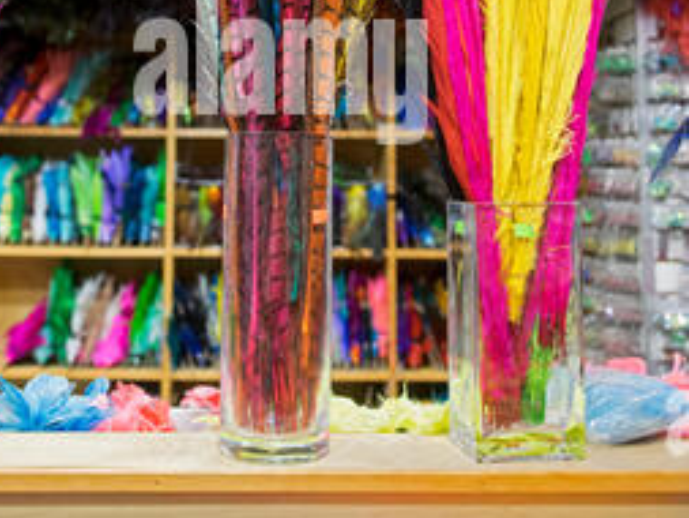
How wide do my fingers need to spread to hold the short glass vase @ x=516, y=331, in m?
Approx. 0.112 meters
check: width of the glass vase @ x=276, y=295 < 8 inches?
Yes
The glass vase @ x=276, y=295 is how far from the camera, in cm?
Approx. 106.3 centimeters
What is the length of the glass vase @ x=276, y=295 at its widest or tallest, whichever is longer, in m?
Approx. 0.273 meters
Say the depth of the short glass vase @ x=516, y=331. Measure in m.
Approx. 1.093 meters
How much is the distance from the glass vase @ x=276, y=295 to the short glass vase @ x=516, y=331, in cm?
Approx. 20.6 centimeters
